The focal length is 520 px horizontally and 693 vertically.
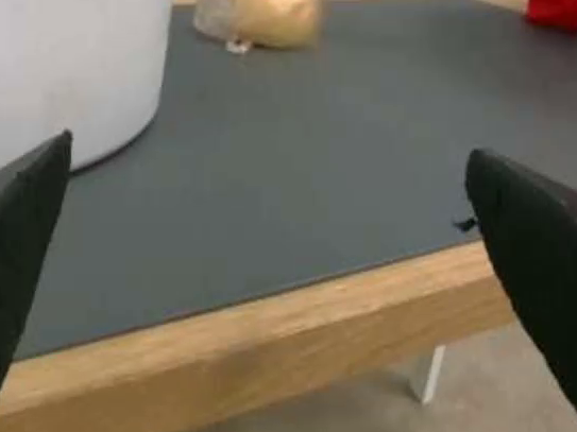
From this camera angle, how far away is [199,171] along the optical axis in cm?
25.1

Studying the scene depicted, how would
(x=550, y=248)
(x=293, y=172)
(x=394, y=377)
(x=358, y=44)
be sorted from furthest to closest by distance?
(x=394, y=377), (x=358, y=44), (x=293, y=172), (x=550, y=248)

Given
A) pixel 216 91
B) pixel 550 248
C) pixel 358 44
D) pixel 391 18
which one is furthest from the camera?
pixel 391 18

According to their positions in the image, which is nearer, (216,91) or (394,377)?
(216,91)

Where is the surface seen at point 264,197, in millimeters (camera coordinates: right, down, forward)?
(-12, -7, 239)

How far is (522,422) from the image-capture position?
1.350 meters

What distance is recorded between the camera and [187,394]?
0.579 ft

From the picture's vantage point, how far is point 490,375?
146.0 cm

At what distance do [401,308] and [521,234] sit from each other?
0.098 m

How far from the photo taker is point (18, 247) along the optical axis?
0.095 meters

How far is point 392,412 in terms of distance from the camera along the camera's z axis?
131.4 cm

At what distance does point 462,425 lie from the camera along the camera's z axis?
4.334ft

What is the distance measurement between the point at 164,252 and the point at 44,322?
0.166 ft

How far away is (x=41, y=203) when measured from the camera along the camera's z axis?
10.5 cm

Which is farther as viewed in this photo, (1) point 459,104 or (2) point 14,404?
(1) point 459,104

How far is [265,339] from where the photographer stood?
18.1cm

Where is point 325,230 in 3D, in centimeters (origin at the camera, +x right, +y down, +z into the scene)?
(1.5, 0.4, 22.6)

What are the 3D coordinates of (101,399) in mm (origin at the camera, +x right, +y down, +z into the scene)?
(-60, 44, 162)

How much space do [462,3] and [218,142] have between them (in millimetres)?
487

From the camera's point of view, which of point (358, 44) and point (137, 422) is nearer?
point (137, 422)

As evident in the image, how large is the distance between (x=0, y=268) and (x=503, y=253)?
0.102 m

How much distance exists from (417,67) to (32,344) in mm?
342
